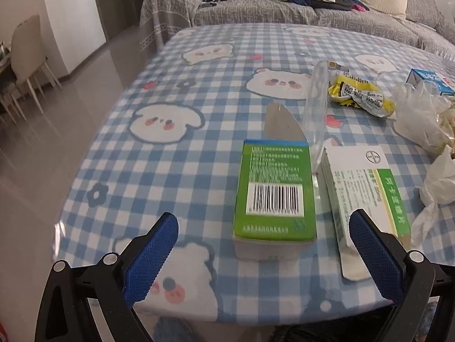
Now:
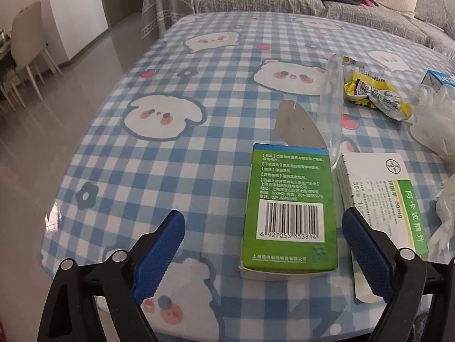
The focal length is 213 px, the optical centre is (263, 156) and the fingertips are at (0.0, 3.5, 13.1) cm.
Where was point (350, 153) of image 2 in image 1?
[332, 147]
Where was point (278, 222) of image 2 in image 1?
[264, 200]
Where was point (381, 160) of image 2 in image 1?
[361, 152]
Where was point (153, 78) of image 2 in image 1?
[154, 89]
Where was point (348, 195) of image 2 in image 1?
[331, 184]
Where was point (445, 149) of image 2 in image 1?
[427, 140]
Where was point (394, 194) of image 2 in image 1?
[373, 180]
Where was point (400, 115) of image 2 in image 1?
[383, 112]
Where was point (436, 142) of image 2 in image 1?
[418, 135]
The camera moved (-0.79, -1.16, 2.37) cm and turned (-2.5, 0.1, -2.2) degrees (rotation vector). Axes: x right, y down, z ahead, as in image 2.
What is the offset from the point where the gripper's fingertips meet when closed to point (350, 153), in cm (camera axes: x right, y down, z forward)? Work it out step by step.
Same point in image 1: (332, 147)
Lens distortion: too large to triangulate
Depth by eye ≈ 16.2 cm
Right of the camera ≈ 7.1 cm
Down from the camera ≈ -0.3 cm
Offset = (right, down, depth) - fingertips = (7.1, -0.3, 16.2) - (0.0, 3.5, 13.1) = (7.1, -3.8, 3.1) cm
Between the fingers? no
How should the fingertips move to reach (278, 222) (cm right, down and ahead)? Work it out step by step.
Same point in image 1: (264, 200)
Lens distortion: small
Corrected for the turn = (264, 200) rotated by (2.5, -0.1, 2.2) degrees = (262, 190)
Shift in y = 190 - 222 = -32 px
Pixels from centre = 190 - 156 = 34 px
Depth = (focal length × move down - pixels from centre × move ahead) / shift = (213 × (-1.16) - 34 × 2.37) / (-32) = (-247.08 - 80.58) / (-32) = -327.66 / (-32) = 10.2 cm
Right of the camera = (x - centre x) × depth / focal length = (278 - 263) × 10.2 / 213 = 0.7 cm
Down from the camera = (y - centre y) × depth / focal length = (222 - 156) × 10.2 / 213 = 3.2 cm
Offset = (right, down, depth) - fingertips = (0.7, 3.2, 10.2) - (0.0, 3.5, 13.1) = (0.7, -0.3, -2.9) cm
Between the fingers? maybe
